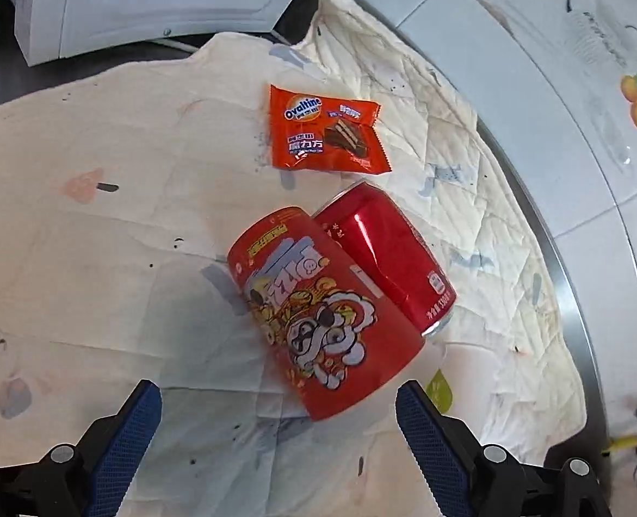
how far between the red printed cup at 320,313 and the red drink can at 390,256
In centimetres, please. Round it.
8
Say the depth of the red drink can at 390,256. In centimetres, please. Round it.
21
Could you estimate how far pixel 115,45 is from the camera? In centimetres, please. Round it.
22
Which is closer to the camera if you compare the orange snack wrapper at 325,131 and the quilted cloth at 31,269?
quilted cloth
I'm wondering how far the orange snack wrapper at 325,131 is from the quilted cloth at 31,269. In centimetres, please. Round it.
24
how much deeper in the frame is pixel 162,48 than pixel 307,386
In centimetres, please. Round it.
10
